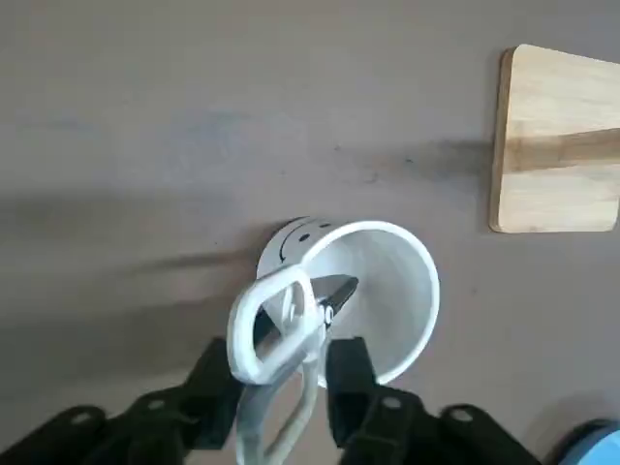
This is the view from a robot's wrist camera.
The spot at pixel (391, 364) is 9.1 cm above the tabletop.
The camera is 25.7 cm above the tabletop.
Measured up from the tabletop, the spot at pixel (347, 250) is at 2.8 cm.
